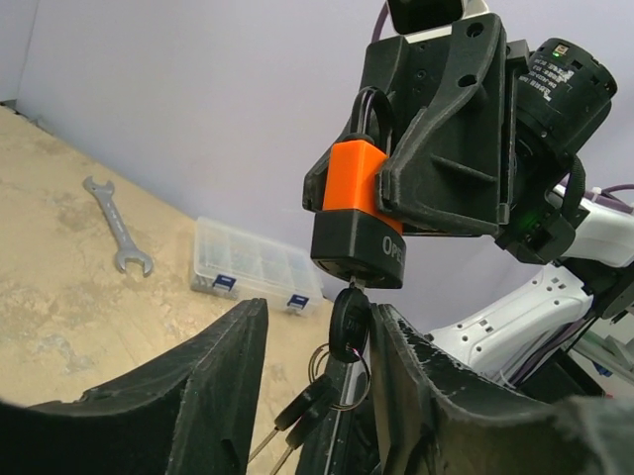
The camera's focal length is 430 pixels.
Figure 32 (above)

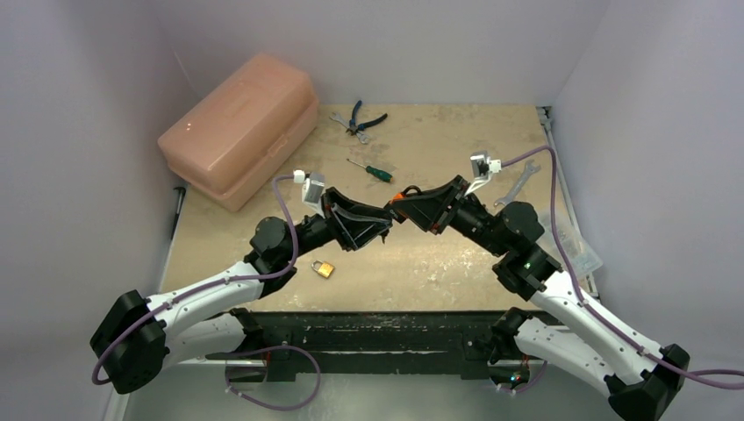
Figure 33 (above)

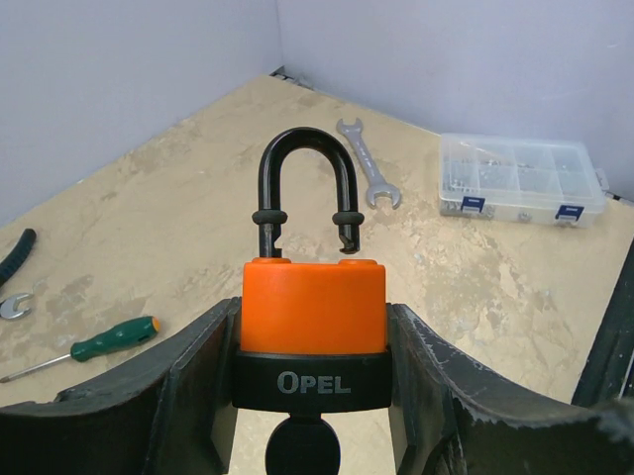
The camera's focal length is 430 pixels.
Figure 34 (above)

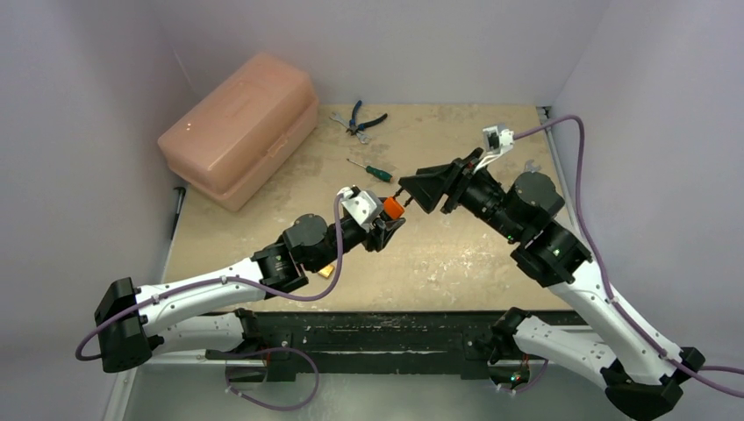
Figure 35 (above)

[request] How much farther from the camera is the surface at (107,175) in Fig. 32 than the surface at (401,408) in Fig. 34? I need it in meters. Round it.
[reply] 0.61
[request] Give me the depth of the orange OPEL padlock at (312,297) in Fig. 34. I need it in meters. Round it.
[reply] 0.12
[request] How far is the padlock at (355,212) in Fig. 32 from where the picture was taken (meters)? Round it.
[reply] 0.14
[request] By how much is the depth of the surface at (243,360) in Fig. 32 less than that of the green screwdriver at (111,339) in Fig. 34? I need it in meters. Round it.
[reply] 0.34
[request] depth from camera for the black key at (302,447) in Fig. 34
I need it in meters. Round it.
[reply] 0.12
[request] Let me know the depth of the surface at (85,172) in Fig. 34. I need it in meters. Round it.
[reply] 0.67
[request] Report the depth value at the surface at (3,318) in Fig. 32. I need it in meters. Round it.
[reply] 0.43
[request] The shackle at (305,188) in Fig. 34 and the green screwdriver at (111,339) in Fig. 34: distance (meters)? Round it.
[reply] 0.31
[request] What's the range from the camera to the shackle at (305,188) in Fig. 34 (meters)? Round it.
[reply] 0.62
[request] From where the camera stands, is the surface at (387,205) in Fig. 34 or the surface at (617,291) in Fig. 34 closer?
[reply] surface at (617,291) in Fig. 34
